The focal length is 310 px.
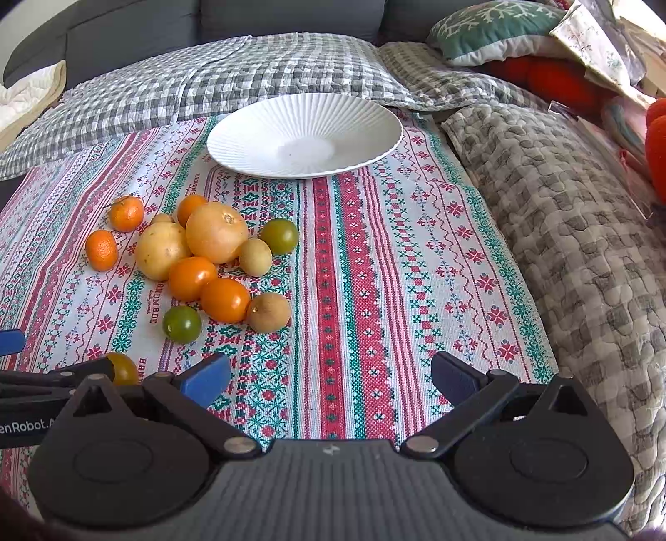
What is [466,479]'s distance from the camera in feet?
0.141

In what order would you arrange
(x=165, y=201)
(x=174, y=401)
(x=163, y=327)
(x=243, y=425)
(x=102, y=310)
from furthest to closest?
1. (x=165, y=201)
2. (x=102, y=310)
3. (x=163, y=327)
4. (x=243, y=425)
5. (x=174, y=401)

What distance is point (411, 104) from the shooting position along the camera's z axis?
368 mm

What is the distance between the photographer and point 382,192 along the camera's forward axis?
28.6 cm

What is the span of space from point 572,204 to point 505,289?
114 mm

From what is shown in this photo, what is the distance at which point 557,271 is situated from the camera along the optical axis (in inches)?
8.25

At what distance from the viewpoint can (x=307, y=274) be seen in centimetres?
23.2

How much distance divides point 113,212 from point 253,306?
7.70 inches

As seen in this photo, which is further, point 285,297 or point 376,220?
point 376,220

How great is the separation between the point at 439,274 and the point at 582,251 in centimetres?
13.1

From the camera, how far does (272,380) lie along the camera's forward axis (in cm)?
18.3

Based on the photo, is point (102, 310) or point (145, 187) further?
point (145, 187)

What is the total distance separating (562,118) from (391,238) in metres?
0.366

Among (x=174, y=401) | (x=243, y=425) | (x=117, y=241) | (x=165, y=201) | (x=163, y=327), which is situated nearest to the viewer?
(x=174, y=401)

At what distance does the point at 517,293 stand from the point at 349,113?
0.289 m

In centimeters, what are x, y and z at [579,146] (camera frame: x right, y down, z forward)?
(31.4, -17.1, 26.7)

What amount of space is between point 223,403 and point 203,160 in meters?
0.288

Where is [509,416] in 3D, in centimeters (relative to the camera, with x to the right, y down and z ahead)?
(5.3, 3.9, 7.4)

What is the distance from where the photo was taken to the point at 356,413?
0.562 feet

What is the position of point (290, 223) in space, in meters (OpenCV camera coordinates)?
(-0.032, -0.047, 0.242)

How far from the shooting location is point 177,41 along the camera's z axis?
2.163 ft

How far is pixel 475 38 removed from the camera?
35.8 cm

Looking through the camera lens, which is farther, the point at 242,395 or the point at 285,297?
the point at 285,297
